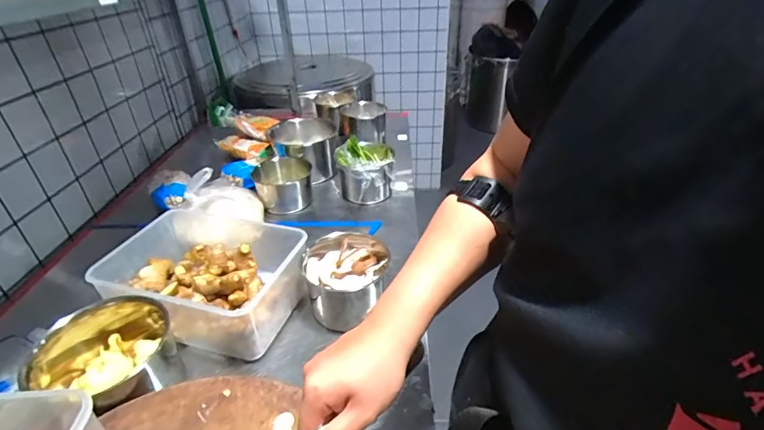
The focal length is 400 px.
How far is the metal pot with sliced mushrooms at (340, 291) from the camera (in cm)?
72.4
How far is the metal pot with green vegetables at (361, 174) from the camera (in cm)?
103.2
